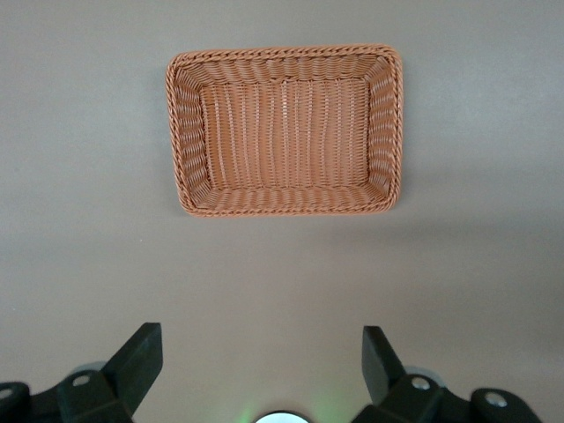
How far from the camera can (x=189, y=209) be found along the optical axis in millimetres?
540

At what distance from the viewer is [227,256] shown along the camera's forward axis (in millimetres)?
622

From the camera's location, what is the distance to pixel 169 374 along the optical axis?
0.68m

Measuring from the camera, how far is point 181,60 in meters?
0.49

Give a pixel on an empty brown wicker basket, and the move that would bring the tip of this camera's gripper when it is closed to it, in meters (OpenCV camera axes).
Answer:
(181, 132), offset (-0.148, -0.189, 0.356)

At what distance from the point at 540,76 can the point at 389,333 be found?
50.4 cm

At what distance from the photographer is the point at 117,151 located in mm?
586

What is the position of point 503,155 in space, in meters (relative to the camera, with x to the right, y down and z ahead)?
(0.368, -0.101, 0.569)

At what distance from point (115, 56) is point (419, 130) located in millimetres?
515

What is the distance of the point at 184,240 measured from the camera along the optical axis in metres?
0.62

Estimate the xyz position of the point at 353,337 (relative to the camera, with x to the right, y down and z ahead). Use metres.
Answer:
(0.132, 0.234, 0.651)

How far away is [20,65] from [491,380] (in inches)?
40.17

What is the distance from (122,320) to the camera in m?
0.66

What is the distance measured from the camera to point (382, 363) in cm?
11.9

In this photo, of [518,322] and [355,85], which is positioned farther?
[518,322]

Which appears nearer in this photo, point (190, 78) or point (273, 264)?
point (190, 78)

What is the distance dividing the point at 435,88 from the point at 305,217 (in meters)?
0.30

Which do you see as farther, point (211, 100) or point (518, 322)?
point (518, 322)
